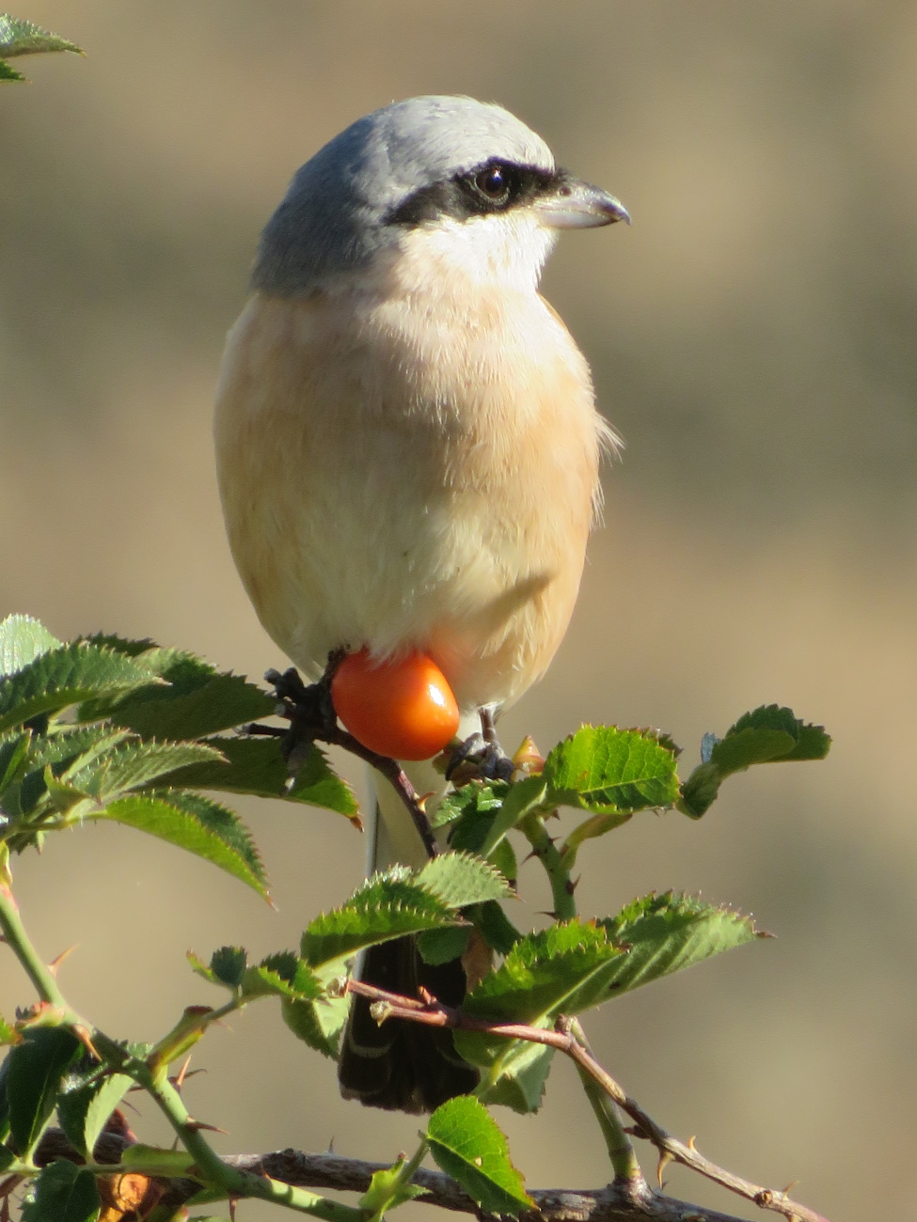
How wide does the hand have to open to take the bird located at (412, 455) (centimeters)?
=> 6.3
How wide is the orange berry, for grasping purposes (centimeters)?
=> 1.4
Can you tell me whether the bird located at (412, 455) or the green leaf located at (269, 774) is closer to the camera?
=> green leaf
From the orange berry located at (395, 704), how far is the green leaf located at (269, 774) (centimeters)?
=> 3.6
